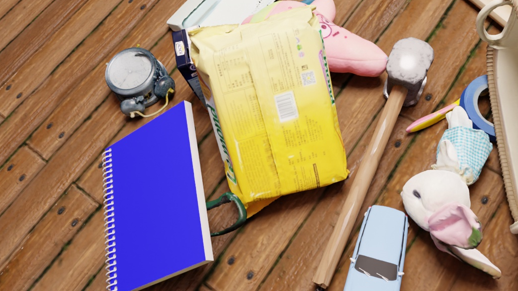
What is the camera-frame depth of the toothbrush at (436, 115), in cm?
61.5
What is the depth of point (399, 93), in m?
0.549
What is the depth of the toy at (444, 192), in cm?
54.2
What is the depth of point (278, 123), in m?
0.521
